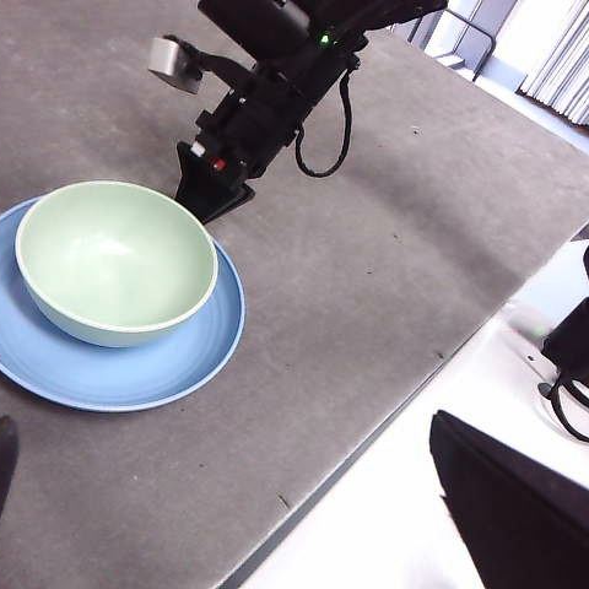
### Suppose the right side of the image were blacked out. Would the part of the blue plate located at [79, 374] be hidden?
No

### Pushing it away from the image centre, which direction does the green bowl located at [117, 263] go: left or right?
Left

